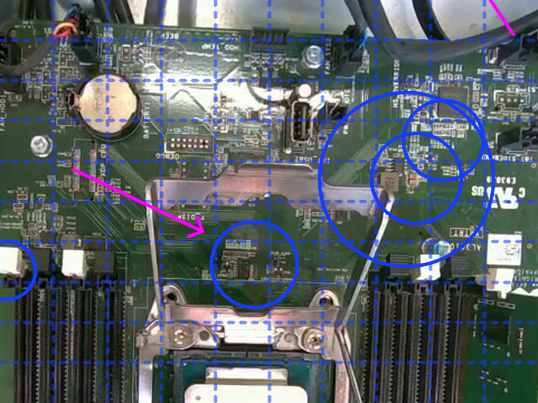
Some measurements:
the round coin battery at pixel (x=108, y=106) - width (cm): 2.3
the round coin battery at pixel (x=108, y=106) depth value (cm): 15.0
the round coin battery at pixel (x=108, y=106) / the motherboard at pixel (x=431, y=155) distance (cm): 11.5
